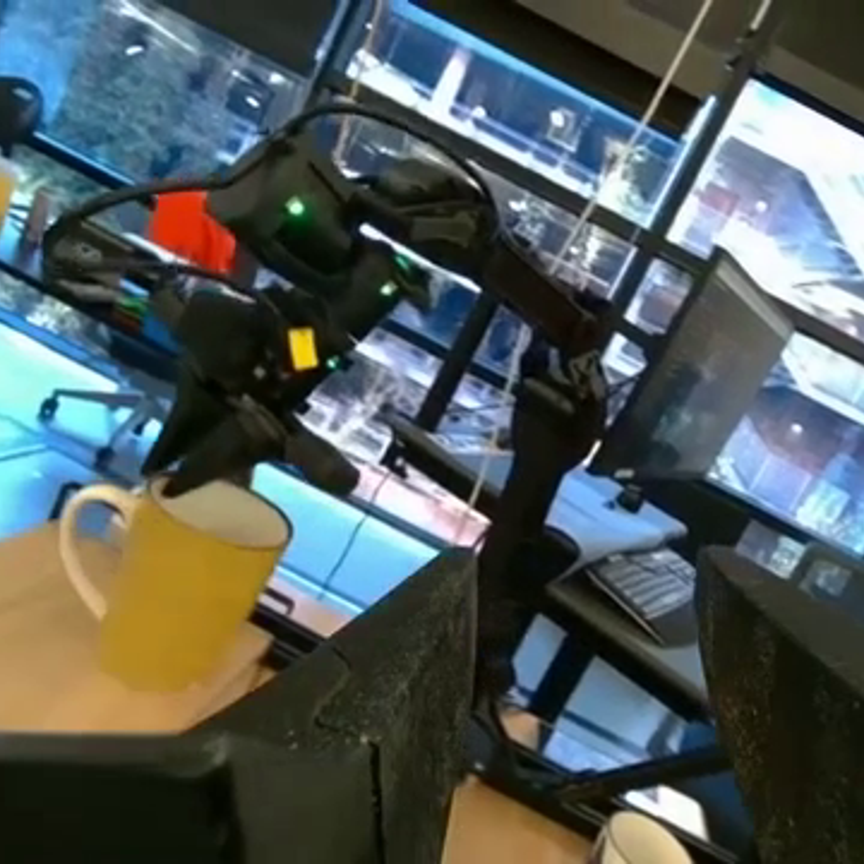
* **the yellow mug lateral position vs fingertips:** 19.4 cm to the left.
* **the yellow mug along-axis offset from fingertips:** 32.0 cm.
